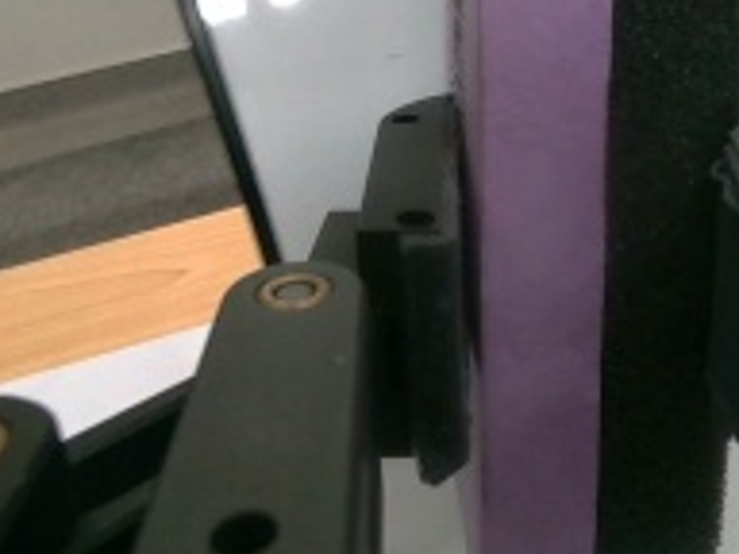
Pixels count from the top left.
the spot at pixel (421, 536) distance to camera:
14.5 cm
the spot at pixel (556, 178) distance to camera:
9.3 cm
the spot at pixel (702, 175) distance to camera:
9.2 cm
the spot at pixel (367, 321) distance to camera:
7.6 cm
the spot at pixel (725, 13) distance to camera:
8.6 cm
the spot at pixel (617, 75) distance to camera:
8.9 cm
